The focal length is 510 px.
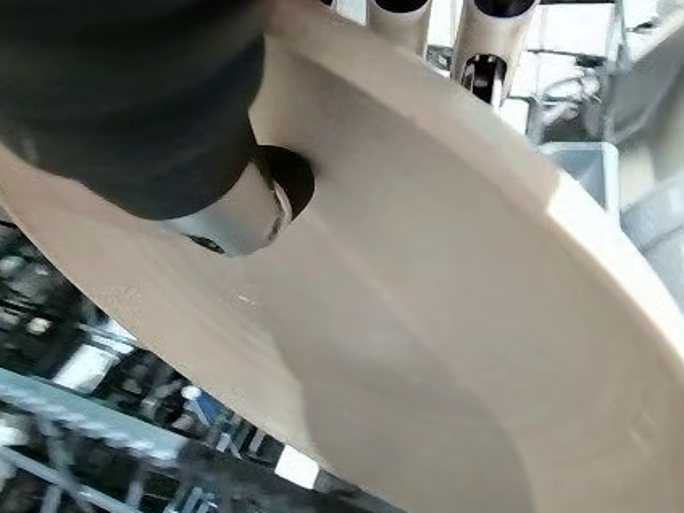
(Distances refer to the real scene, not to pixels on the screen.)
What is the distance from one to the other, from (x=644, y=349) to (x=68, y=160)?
0.109 metres

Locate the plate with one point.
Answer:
(476, 354)

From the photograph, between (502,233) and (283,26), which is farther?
(502,233)

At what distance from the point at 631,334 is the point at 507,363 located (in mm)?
42

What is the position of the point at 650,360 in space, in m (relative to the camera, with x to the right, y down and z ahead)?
(0.062, 0.021, 0.107)

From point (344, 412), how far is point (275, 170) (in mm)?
138

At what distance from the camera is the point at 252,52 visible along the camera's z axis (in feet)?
0.211

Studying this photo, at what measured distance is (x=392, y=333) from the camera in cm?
16.4

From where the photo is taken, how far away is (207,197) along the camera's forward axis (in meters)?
0.080

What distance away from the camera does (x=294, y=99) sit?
0.343 feet

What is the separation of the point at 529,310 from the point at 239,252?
2.73 inches

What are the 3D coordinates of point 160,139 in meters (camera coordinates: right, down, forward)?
(-0.023, -0.015, 0.063)

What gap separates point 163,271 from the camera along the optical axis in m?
0.203

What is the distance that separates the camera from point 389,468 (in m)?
0.211

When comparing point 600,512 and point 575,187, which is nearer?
point 575,187

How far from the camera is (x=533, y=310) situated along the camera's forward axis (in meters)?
0.122

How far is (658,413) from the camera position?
114mm

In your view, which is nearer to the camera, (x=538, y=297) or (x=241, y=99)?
(x=241, y=99)
